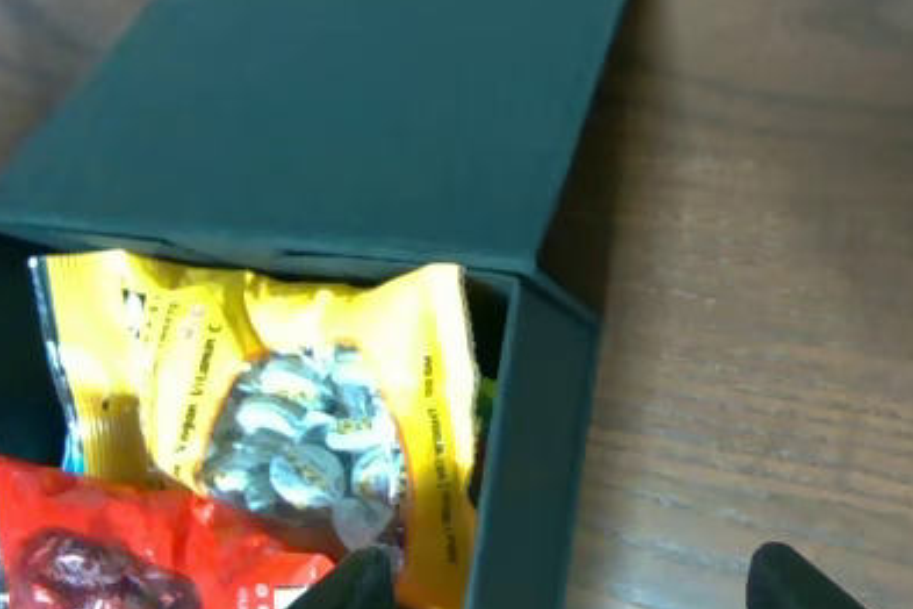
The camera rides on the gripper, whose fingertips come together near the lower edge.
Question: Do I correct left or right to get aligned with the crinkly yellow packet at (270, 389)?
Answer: The side of the gripper that the crinkly yellow packet at (270, 389) is on is the left.

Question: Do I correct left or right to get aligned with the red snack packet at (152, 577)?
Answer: The side of the gripper that the red snack packet at (152, 577) is on is the left.

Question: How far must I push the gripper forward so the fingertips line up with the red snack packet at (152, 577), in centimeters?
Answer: Along where the gripper points, the separation between its tips and the red snack packet at (152, 577) is 9.8 centimeters.

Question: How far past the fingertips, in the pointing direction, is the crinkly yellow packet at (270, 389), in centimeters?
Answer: The approach-axis offset between the TCP and the crinkly yellow packet at (270, 389) is 13.2 centimeters.

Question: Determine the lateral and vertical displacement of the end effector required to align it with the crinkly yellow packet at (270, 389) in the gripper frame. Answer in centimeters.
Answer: Aligning the claw with the crinkly yellow packet at (270, 389) in the end effector's frame takes 9.0 centimeters to the left and 4.3 centimeters down.

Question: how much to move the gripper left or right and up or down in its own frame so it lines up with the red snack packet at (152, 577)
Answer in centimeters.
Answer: The alignment correction needed for the red snack packet at (152, 577) in the gripper frame is 12.1 centimeters to the left and 8.7 centimeters down.

